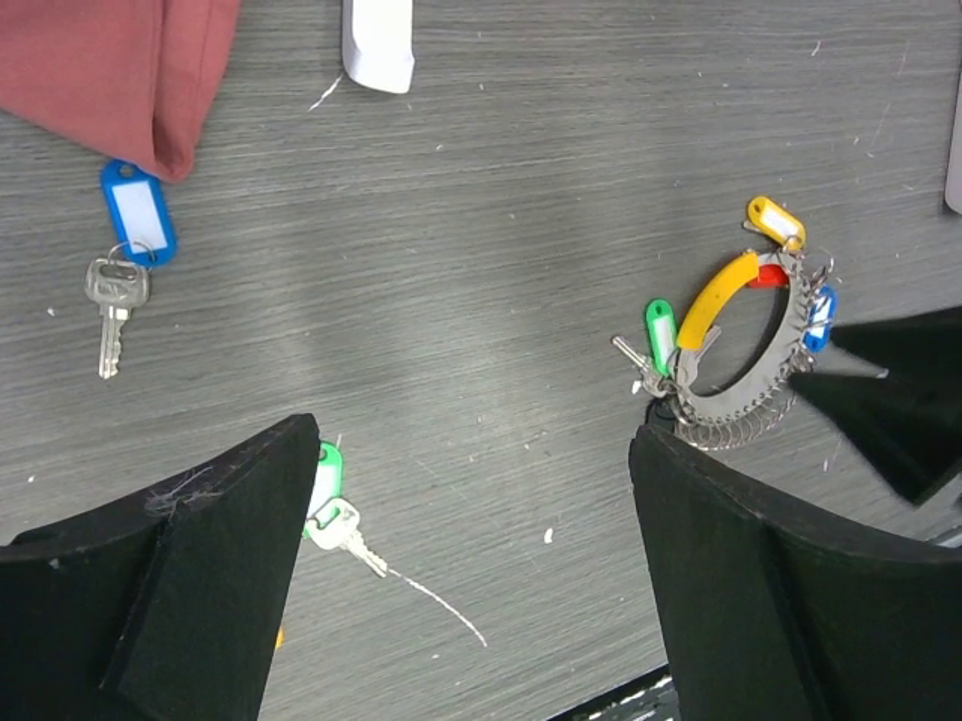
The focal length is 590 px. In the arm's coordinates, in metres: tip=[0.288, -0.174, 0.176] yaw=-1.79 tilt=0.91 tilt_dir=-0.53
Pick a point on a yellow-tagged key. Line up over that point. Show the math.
Yellow-tagged key: at (767, 214)
Spot straight below the gripper: (357, 386)
Error right in the image ≈ 0.268 m
Error up in the image ≈ 0.113 m
Image right, in the arm's axes = (cos(yaw), sin(yaw)) = (cos(-1.79), sin(-1.79)) = (-0.217, -0.976)
Image up, in the arm's axes = (-sin(yaw), cos(yaw)) = (0.976, -0.217)
Move = error right × image right + error up × image up = 0.268 × (-0.217, -0.976) + 0.113 × (0.976, -0.217) = (0.052, -0.286) m
New position = tip + move = (0.288, -0.174) + (0.052, -0.286) = (0.340, -0.460) m
Length of the move = √(0.052² + (-0.286)²) = 0.291 m
Lined up before moving (within 0.02 m)? 0.291 ≥ 0.02, so no
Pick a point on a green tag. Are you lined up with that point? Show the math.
Green tag: at (659, 319)
Spot straight below the gripper: (357, 386)
Error right in the image ≈ 0.185 m
Error up in the image ≈ 0.040 m
Image right, in the arm's axes = (cos(yaw), sin(yaw)) = (cos(-1.79), sin(-1.79)) = (-0.217, -0.976)
Image up, in the arm's axes = (-sin(yaw), cos(yaw)) = (0.976, -0.217)
Move = error right × image right + error up × image up = 0.185 × (-0.217, -0.976) + 0.040 × (0.976, -0.217) = (-0.001, -0.189) m
New position = tip + move = (0.288, -0.174) + (-0.001, -0.189) = (0.287, -0.363) m
Length of the move = √((-0.001)² + (-0.189)²) = 0.189 m
Lined up (within 0.02 m)? 0.189 ≥ 0.02, so no
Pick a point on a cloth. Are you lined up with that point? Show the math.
Cloth: at (117, 75)
Spot straight below the gripper: (357, 386)
Error right in the image ≈ -0.101 m
Error up in the image ≈ 0.126 m
Image right, in the arm's axes = (cos(yaw), sin(yaw)) = (cos(-1.79), sin(-1.79)) = (-0.217, -0.976)
Image up, in the arm's axes = (-sin(yaw), cos(yaw)) = (0.976, -0.217)
Move = error right × image right + error up × image up = -0.101 × (-0.217, -0.976) + 0.126 × (0.976, -0.217) = (0.145, 0.071) m
New position = tip + move = (0.288, -0.174) + (0.145, 0.071) = (0.433, -0.103) m
Length of the move = √(0.145² + 0.071²) = 0.161 m
Lined up (within 0.02 m)? 0.161 ≥ 0.02, so no
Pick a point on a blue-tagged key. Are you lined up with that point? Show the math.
Blue-tagged key: at (131, 191)
Spot straight below the gripper: (357, 386)
Error right in the image ≈ -0.100 m
Error up in the image ≈ 0.087 m
Image right, in the arm's axes = (cos(yaw), sin(yaw)) = (cos(-1.79), sin(-1.79)) = (-0.217, -0.976)
Image up, in the arm's axes = (-sin(yaw), cos(yaw)) = (0.976, -0.217)
Move = error right × image right + error up × image up = -0.100 × (-0.217, -0.976) + 0.087 × (0.976, -0.217) = (0.107, 0.079) m
New position = tip + move = (0.288, -0.174) + (0.107, 0.079) = (0.395, -0.095) m
Length of the move = √(0.107² + 0.079²) = 0.133 m
Lined up (within 0.02 m)? 0.133 ≥ 0.02, so no
